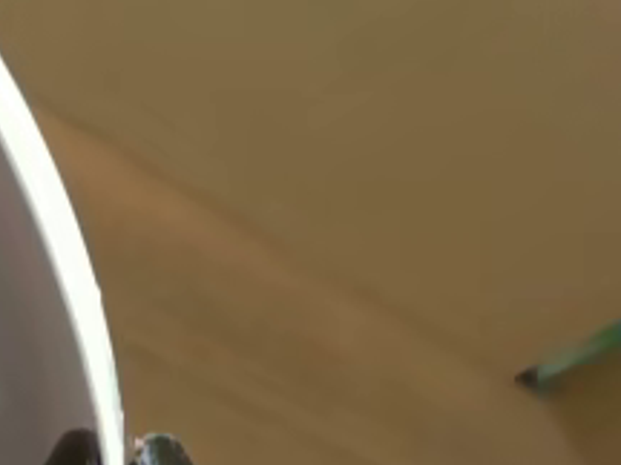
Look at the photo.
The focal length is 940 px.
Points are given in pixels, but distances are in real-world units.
A straight line from pixel (426, 400) to pixel (280, 391) would be 18.4 cm long.
Looking through the camera, pixel (386, 262) is about 79.7 cm away.
The depth of pixel (162, 78) is 60.0 cm.
The front-to-back separation from pixel (369, 50) back to pixel (323, 233) is 12.1 cm.
In camera coordinates, pixel (426, 400) has a depth of 73.7 cm.
